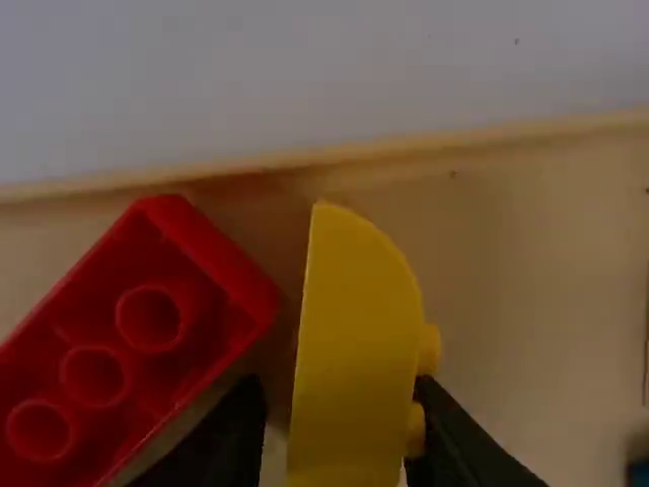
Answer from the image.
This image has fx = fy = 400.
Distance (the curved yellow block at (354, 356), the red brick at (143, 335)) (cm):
4
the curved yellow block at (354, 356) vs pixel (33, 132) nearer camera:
curved yellow block at (354, 356)
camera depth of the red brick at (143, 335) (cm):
7
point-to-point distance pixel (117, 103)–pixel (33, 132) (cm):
2
